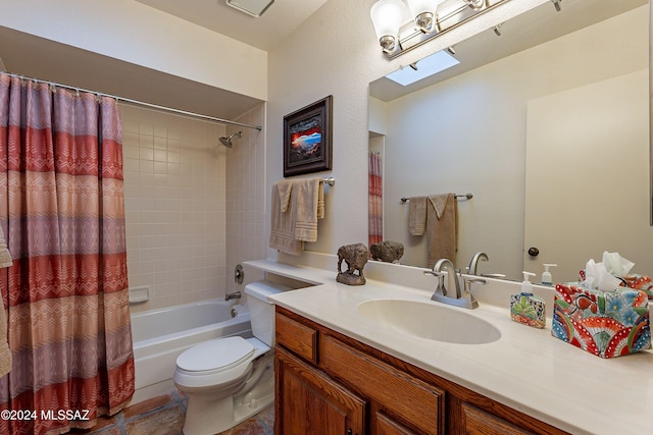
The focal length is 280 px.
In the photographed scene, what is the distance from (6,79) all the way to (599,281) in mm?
2572

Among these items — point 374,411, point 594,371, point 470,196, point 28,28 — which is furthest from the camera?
point 28,28

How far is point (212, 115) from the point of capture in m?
2.67

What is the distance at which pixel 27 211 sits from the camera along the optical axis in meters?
1.42

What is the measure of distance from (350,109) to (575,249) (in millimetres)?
1188

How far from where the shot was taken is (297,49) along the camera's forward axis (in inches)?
76.7

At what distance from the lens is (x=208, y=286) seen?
2.81m

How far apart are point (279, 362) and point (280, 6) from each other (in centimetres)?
202

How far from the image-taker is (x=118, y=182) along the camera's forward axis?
66.9 inches

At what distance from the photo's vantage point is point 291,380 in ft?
3.57

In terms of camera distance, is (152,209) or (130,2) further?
(152,209)

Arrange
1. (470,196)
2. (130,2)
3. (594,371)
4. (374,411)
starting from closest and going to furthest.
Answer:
1. (594,371)
2. (374,411)
3. (470,196)
4. (130,2)

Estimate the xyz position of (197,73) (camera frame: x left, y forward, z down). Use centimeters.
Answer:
(90, 194, -100)

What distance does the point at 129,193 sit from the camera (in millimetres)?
2408

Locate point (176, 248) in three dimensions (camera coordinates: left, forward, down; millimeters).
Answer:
(1426, 2631, 290)

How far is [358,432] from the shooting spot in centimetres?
80

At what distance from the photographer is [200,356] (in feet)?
4.81

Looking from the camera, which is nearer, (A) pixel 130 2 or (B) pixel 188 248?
(A) pixel 130 2

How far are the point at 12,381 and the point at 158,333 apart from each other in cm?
103

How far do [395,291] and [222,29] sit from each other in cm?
209

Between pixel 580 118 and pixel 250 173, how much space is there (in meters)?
2.17

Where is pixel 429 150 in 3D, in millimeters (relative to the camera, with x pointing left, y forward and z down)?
(-465, 1258, -305)

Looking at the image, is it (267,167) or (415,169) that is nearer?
(415,169)
